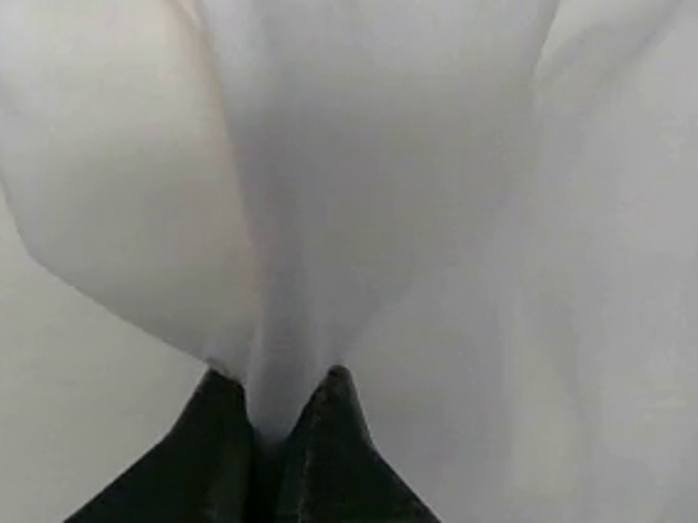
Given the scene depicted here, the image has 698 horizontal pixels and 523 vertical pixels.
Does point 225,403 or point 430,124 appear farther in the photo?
point 430,124

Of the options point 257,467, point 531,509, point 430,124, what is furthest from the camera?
point 531,509

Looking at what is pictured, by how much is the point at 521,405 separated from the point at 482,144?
79 mm

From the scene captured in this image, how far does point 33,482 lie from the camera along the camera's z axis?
29.5cm

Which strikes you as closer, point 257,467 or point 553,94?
point 257,467

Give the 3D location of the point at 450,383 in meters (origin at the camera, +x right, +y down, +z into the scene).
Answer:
(0.030, 0.036, 0.285)

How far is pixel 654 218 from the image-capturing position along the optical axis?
11.31 inches

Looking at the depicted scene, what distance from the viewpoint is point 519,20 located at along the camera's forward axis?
0.268m

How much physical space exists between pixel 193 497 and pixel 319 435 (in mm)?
21

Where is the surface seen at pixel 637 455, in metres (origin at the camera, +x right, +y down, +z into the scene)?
(0.087, 0.059, 0.295)

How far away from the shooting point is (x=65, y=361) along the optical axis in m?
0.289

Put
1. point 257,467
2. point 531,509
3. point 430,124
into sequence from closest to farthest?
point 257,467 < point 430,124 < point 531,509

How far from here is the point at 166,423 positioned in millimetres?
294

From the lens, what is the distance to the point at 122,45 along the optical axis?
228 millimetres

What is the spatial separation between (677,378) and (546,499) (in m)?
0.054

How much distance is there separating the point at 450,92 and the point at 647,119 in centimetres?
6.1

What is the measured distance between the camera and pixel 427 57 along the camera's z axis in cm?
26.2

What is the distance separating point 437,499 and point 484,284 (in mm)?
67

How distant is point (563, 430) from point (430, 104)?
10.6cm

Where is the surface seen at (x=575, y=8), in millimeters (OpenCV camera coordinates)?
(63, -70, 271)

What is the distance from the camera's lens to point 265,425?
0.114 meters

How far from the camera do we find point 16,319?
286 mm

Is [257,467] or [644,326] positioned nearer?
[257,467]
